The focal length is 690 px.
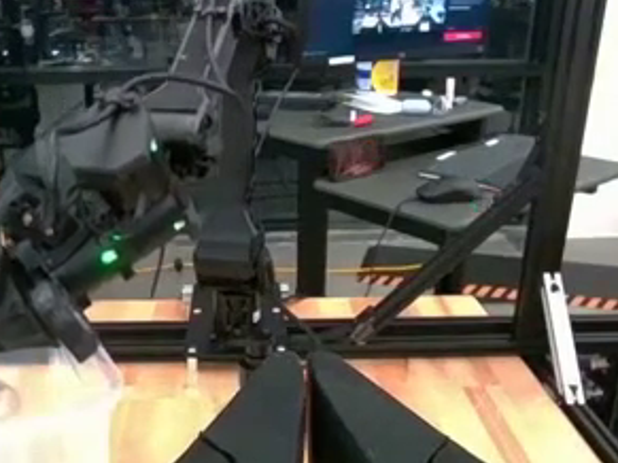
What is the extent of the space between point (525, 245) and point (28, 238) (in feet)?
1.843

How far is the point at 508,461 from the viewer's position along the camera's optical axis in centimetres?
67.2

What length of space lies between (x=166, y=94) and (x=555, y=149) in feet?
1.409

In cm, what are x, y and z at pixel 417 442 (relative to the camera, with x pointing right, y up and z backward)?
(1.1, -2.3, -7.4)

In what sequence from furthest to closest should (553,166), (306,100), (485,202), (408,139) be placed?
1. (306,100)
2. (408,139)
3. (485,202)
4. (553,166)

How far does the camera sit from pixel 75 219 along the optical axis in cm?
48.8

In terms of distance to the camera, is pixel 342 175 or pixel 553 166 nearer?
pixel 553 166

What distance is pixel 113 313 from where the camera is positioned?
3.005ft

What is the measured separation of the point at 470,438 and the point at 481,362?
0.538ft

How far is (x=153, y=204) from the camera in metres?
0.514

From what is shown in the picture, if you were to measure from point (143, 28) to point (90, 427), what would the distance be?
330.0 cm

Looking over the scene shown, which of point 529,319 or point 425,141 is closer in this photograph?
point 529,319

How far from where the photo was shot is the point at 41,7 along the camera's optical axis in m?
3.439

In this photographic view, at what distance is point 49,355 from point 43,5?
3333 millimetres

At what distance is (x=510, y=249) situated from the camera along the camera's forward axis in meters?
0.975

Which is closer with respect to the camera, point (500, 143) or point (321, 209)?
point (321, 209)

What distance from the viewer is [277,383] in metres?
0.090

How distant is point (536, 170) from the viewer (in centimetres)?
77.9

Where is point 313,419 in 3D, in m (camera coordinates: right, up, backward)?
(0.000, -0.024, -0.088)

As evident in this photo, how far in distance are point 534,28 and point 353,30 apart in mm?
2632

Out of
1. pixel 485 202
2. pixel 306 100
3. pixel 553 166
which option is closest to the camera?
pixel 553 166

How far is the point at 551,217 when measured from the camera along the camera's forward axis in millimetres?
793

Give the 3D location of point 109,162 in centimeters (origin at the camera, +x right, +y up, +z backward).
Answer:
(-13.7, 4.7, -46.1)
